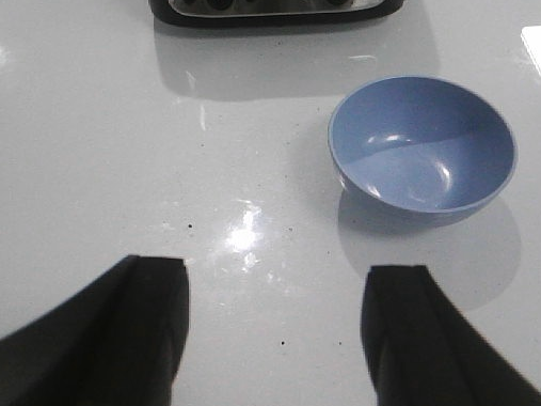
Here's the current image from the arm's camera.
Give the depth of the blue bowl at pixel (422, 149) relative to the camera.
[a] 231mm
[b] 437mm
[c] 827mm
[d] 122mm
[b] 437mm
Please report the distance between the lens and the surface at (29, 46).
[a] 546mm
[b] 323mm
[a] 546mm
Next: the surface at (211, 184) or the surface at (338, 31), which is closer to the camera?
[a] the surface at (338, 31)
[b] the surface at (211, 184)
[b] the surface at (211, 184)
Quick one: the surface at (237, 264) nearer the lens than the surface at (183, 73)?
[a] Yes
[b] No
[a] Yes
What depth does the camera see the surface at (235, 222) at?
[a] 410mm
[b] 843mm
[a] 410mm
